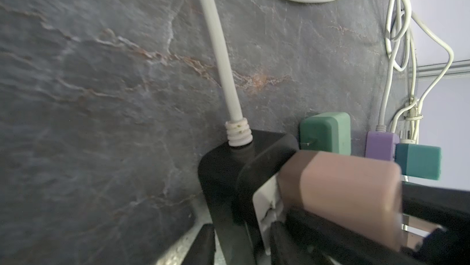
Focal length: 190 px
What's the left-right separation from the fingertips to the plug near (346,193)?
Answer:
41mm to the right
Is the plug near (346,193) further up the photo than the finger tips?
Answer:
yes
